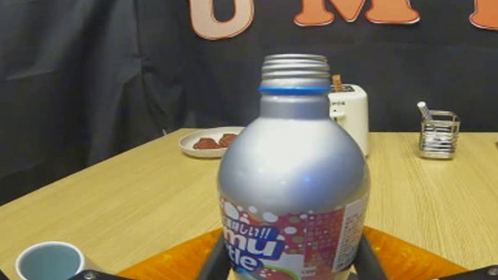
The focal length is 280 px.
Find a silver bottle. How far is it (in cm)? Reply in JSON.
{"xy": [293, 171], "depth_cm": 10.1}
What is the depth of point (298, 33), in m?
0.887
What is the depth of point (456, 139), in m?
0.529
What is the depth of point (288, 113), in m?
0.112
